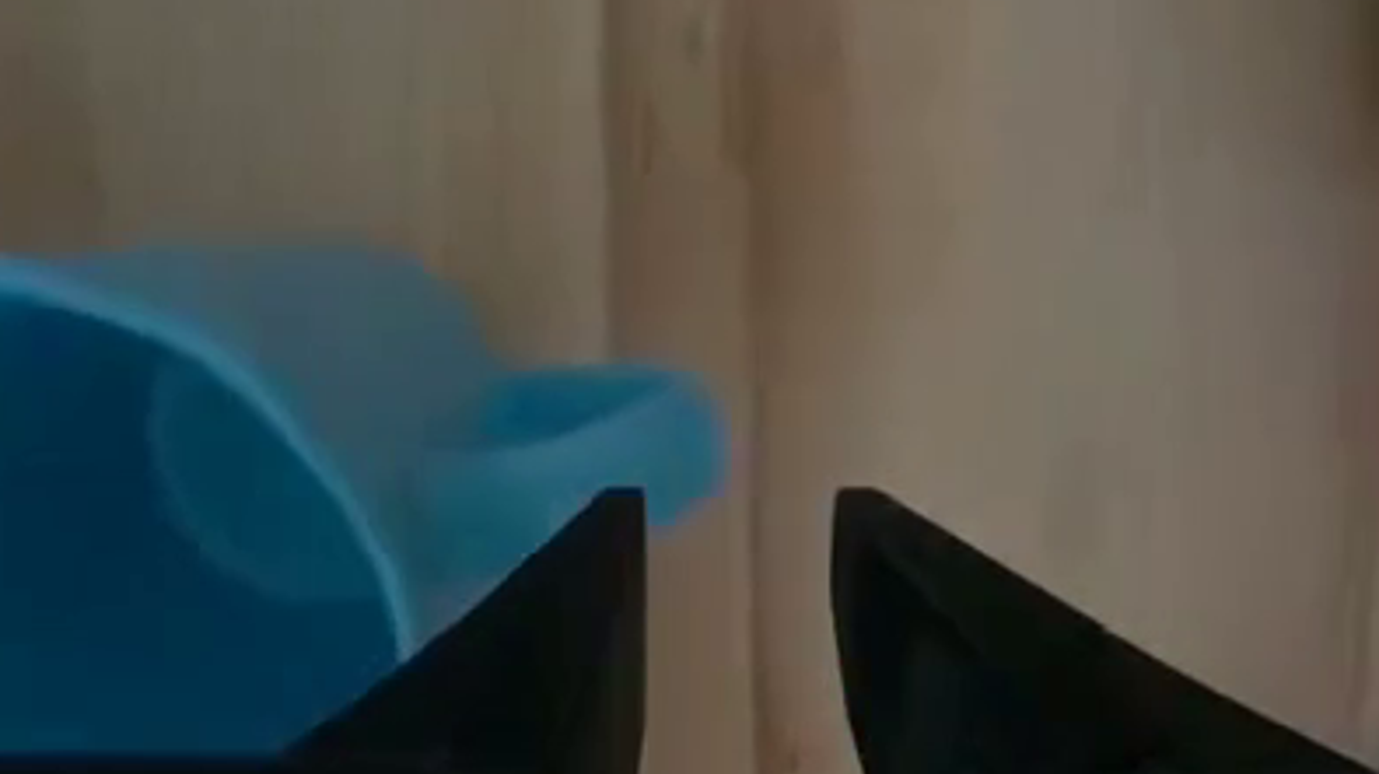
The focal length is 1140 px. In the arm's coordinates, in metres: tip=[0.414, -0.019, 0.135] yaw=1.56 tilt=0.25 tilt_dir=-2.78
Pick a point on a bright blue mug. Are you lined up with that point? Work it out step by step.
Bright blue mug: at (239, 506)
Going straight down, the gripper lands at: (762, 368)
Error right in the image: about -0.096 m
Error up in the image: about -0.020 m
Image right, in the arm's axes = (cos(yaw), sin(yaw)) = (cos(1.56), sin(1.56)) = (0.011, 1.000)
Image up, in the arm's axes = (-sin(yaw), cos(yaw)) = (-1.000, 0.011)
Move = error right * image right + error up * image up = -0.096 * (0.011, 1.000) + (-0.020) * (-1.000, 0.011) = (0.019, -0.096) m
New position = tip + move = (0.414, -0.019) + (0.019, -0.096) = (0.433, -0.115) m
Distance to move = sqrt(0.019^2 + (-0.096)^2) = 0.098 m
Lined up (within 0.02 m)? 0.098 >= 0.02, so no
